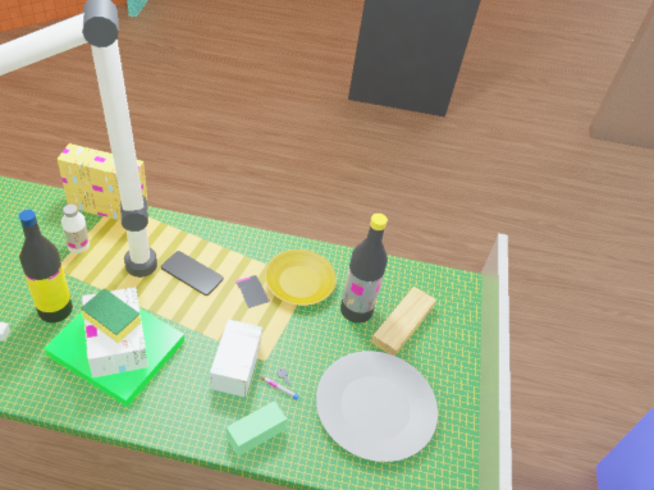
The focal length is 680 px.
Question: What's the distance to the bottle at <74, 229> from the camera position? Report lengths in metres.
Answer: 1.52 metres

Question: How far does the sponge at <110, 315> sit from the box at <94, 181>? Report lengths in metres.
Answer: 0.41 metres

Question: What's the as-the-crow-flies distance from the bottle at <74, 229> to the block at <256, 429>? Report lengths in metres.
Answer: 0.63 metres

